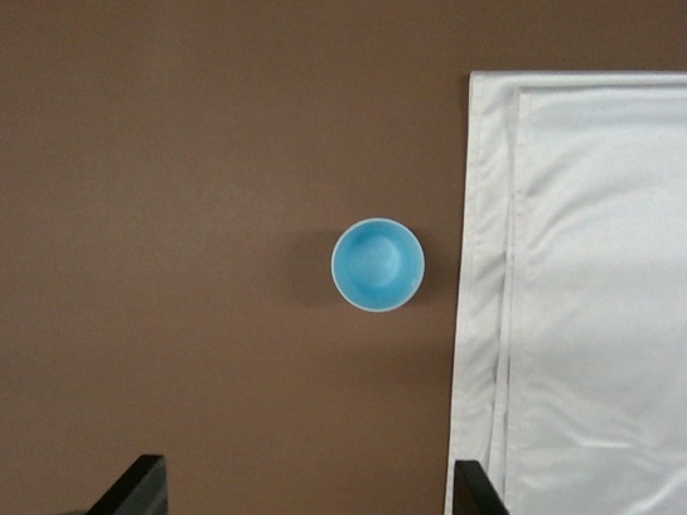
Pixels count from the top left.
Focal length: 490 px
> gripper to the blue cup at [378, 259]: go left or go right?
Relative to my fingers, the blue cup at [378, 259] is on my right.
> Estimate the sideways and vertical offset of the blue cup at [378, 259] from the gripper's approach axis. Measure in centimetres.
To center the blue cup at [378, 259] on the tool axis, the gripper moves 4.6 centimetres to the right and 7.1 centimetres up.
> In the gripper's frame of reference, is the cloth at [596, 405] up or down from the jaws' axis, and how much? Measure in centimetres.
The up/down move of the end effector in its own frame that lines it up with the cloth at [596, 405] is 7.7 centimetres down.
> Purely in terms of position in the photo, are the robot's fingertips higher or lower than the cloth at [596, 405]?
The robot's fingertips are lower in the photo.
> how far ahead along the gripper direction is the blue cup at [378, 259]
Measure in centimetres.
Moving straight along its axis, the tool tip reaches the level of the blue cup at [378, 259] after 32.5 centimetres.
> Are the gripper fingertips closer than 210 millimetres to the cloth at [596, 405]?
no
